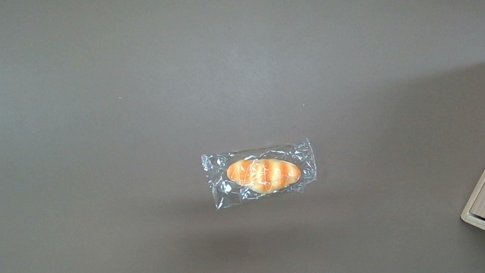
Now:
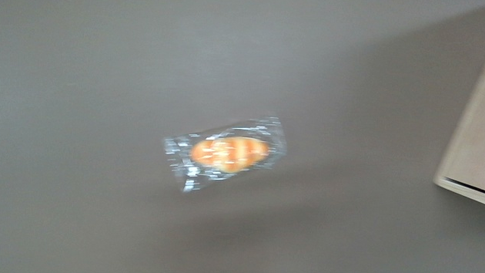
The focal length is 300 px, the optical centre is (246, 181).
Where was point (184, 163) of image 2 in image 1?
[220, 181]
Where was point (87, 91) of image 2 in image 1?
[135, 106]
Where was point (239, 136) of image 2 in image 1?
[275, 158]
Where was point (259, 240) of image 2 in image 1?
[284, 261]
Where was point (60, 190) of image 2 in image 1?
[97, 197]
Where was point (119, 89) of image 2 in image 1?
[165, 106]
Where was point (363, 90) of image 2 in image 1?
[396, 124]
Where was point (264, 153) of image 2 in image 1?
[297, 176]
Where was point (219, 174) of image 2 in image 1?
[252, 194]
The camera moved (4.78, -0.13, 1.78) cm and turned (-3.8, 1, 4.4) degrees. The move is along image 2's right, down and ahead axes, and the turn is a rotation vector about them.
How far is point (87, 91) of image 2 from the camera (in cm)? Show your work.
In image 1: (135, 106)
Lens distortion: small
Without the rotation = (135, 106) rotated by (3.8, -1, -4.4) degrees = (121, 93)
Shift in x = 121 - 87 = 34 px
Pixels from centre = 121 - 246 = -125 px
Depth = (focal length · move right - pixels from centre · move ahead) / shift = (300 · 4.78 - (-125) · 1.78) / 34 = (1434 - (-222.5)) / 34 = 1656.5 / 34 = 48.7 cm
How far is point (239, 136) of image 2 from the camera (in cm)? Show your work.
In image 1: (275, 158)
Lens distortion: small
Without the rotation = (275, 158) rotated by (3.8, -1, -4.4) degrees = (267, 136)
Shift in x = 267 - 239 = 28 px
Pixels from centre = 267 - 246 = 21 px
Depth = (focal length · move right - pixels from centre · move ahead) / shift = (300 · 4.78 - 21 · 1.78) / 28 = (1434 - 37.38) / 28 = 1396.62 / 28 = 49.9 cm
